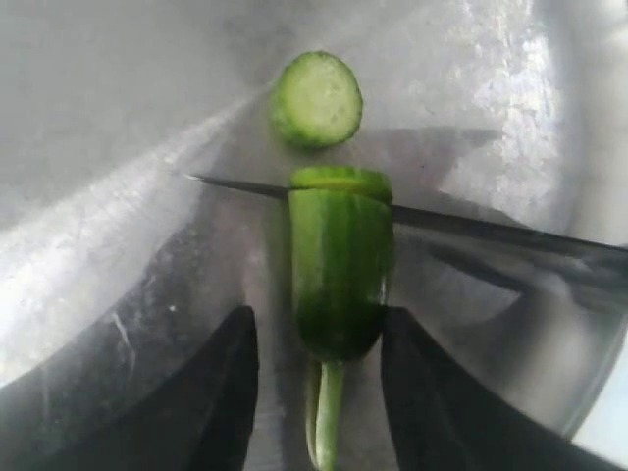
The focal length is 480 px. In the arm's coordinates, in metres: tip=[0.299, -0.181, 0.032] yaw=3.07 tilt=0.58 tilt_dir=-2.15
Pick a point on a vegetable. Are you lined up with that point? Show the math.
Vegetable: at (338, 274)
Spot straight below the gripper: (319, 342)
Gap right in the image ≈ 0.000 m
Gap up in the image ≈ 0.016 m
Image right, in the arm's axes = (cos(yaw), sin(yaw)) = (cos(3.07), sin(3.07)) = (-0.997, 0.072)
Image up, in the arm's axes = (-sin(yaw), cos(yaw)) = (-0.072, -0.997)
Move = gap right × image right + gap up × image up = 0.000 × (-0.997, 0.072) + 0.016 × (-0.072, -0.997) = (-0.001, -0.016) m
Target = tip + move = (0.299, -0.181) + (-0.001, -0.016) = (0.298, -0.197) m
Length of the move = √((-0.001)² + (-0.016)²) = 0.016 m
Lined up (within 0.02 m)? 0.016 < 0.02, so yes
